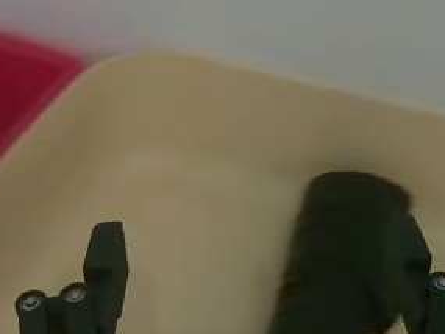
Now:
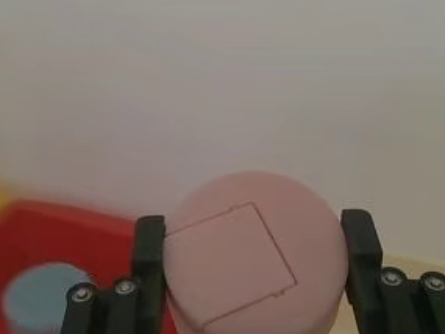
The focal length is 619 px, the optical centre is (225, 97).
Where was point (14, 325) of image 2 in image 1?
out of view
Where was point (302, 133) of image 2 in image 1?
out of view
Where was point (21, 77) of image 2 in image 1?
out of view
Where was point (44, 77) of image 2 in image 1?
out of view
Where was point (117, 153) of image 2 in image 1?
out of view
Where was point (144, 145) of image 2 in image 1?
out of view
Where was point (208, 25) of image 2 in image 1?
out of view
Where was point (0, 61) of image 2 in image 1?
out of view
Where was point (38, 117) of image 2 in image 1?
out of view
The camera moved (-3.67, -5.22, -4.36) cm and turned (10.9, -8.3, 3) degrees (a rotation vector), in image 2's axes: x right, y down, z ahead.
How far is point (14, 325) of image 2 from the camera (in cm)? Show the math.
Same point in image 1: out of view, so can't triangulate
Depth by eye ≈ 33.8 cm
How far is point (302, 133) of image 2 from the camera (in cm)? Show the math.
Same point in image 1: out of view, so can't triangulate
Depth by eye ≈ 38.4 cm
